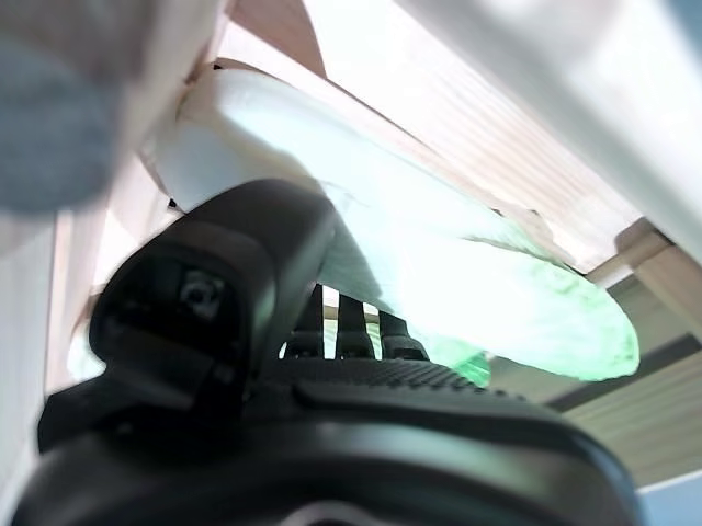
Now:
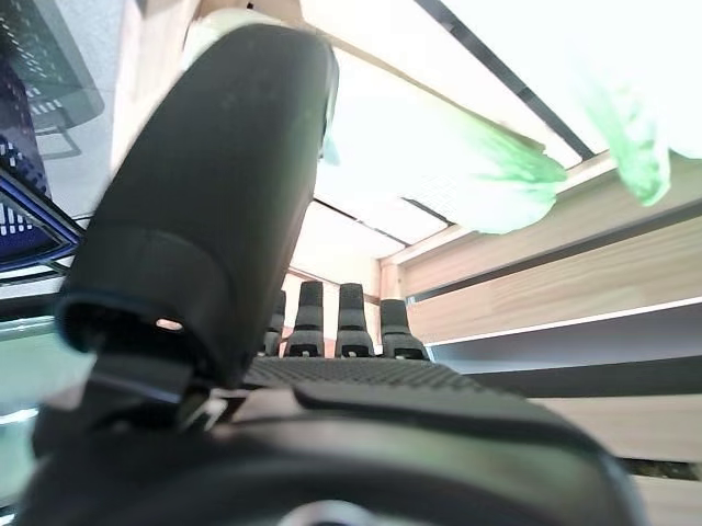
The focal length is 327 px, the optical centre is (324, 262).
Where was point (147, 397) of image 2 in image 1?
on the gripper
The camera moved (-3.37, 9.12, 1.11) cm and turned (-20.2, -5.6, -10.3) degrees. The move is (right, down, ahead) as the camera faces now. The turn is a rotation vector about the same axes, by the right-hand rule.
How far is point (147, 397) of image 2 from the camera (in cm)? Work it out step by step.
Match in image 1: it moves with the camera, so can't triangulate
Depth by eye ≈ 4.9 cm
